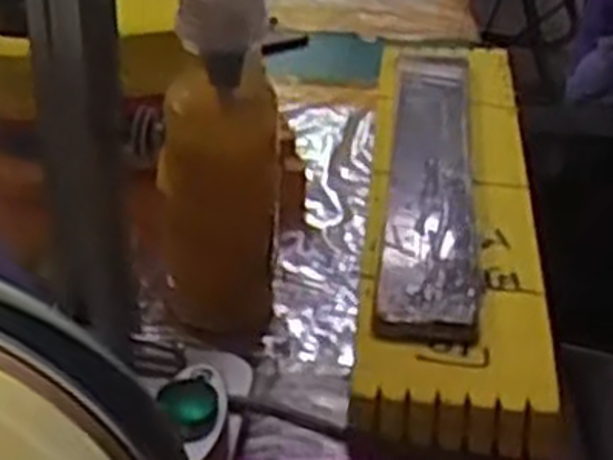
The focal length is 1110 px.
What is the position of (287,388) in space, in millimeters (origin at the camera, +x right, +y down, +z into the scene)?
(-9, 71, 510)

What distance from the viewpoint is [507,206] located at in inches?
22.65

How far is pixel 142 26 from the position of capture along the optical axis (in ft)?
1.845

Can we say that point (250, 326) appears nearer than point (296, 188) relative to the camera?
Yes

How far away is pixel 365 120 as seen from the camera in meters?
0.743

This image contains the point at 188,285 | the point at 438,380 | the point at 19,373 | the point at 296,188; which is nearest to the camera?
the point at 19,373

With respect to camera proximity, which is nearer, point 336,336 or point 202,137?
point 202,137

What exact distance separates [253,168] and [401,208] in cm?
9.7

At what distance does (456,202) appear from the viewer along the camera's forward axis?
22.48 inches

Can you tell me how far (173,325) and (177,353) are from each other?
3.00 inches

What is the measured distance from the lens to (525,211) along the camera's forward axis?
0.577 m

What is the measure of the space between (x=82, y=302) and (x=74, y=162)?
62 millimetres

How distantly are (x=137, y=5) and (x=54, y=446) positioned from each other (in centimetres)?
38.0

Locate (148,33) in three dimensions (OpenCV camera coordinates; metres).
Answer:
(-0.082, -0.102, 0.564)

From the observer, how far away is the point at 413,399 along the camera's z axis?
0.450m

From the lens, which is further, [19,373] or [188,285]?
[188,285]

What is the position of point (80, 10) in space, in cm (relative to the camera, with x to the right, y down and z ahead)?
(-7.7, -7.5, 37.0)

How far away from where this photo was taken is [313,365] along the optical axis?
0.528m

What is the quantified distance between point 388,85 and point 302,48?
0.176 meters

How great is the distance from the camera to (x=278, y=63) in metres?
0.841

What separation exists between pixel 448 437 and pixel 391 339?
1.82 inches

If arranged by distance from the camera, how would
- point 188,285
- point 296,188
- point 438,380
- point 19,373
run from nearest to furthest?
point 19,373 → point 438,380 → point 188,285 → point 296,188

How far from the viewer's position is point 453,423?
1.481 feet
